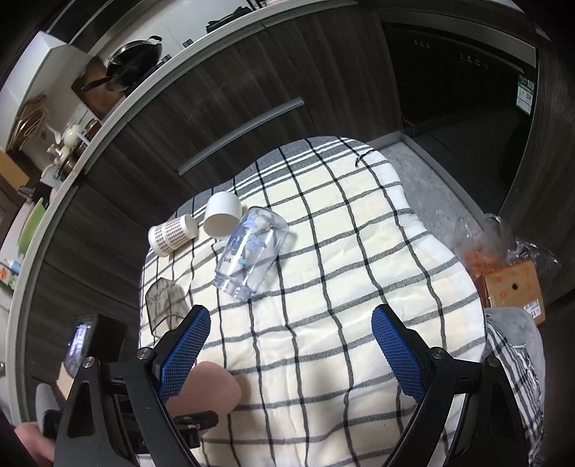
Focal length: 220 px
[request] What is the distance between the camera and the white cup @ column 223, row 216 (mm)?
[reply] It's about 339 mm away.
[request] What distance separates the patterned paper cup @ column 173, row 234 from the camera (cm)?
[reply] Looks like 39.7 cm.
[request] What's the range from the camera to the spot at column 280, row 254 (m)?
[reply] Approximately 0.328 m.
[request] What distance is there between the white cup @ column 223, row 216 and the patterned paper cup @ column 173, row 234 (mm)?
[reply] About 142 mm, straight-line.
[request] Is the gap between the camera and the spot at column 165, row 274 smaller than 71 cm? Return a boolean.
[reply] True
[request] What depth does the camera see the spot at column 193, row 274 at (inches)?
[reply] 15.2 in or so.
